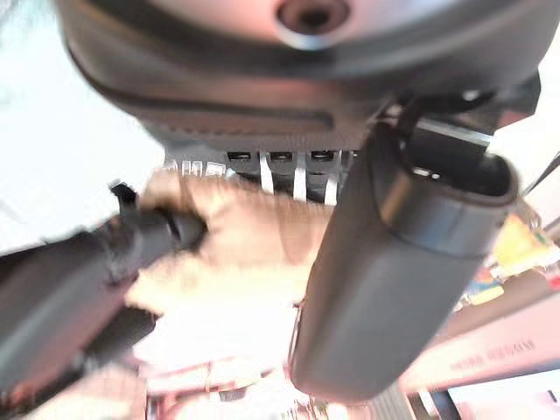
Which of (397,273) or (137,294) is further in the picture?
(137,294)

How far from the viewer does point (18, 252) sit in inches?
4.77

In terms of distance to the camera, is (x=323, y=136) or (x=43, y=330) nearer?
(x=323, y=136)

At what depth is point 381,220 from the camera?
0.062 m

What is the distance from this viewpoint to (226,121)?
6.6 cm

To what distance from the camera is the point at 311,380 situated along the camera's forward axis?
0.317 ft

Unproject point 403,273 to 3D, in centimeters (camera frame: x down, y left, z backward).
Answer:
(1.3, -2.7, -6.5)

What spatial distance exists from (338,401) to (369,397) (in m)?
0.013

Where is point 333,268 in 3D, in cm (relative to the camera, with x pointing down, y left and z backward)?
(1.4, -1.2, -7.7)

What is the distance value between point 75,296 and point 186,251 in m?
0.062

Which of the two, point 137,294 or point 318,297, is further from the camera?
point 137,294

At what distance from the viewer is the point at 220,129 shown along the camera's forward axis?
7.2 cm

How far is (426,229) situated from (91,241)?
15.1 cm

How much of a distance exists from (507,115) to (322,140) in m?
0.044

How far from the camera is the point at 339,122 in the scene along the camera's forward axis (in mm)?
66

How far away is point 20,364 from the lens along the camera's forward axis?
4.31 inches

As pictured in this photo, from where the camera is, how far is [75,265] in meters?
0.122
